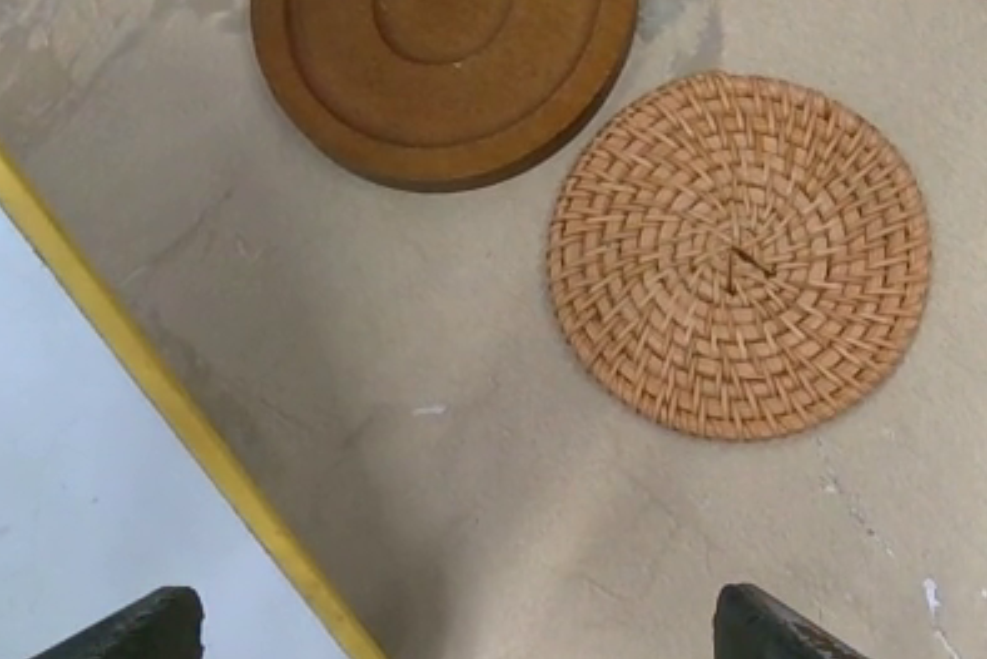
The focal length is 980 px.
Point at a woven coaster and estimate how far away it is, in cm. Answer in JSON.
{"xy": [737, 261], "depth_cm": 25.7}
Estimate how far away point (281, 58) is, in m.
0.274
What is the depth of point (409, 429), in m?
0.272
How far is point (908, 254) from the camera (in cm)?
25.1
